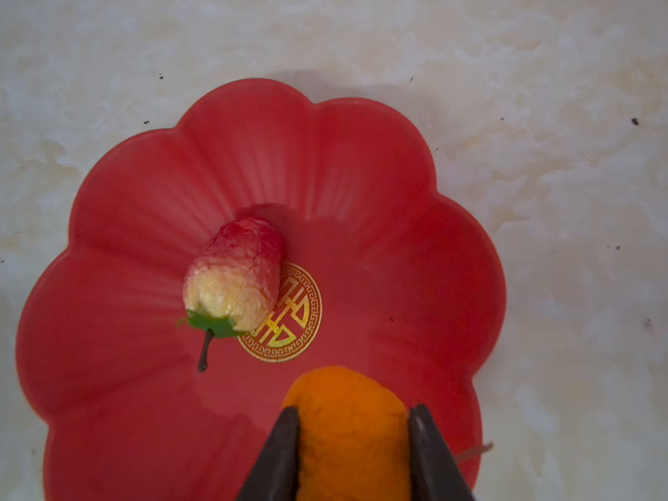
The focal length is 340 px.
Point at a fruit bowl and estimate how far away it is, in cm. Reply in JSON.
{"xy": [392, 295], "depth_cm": 21.4}
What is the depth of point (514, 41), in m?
0.258
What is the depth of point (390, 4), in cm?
27.8
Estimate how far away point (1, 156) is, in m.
0.279
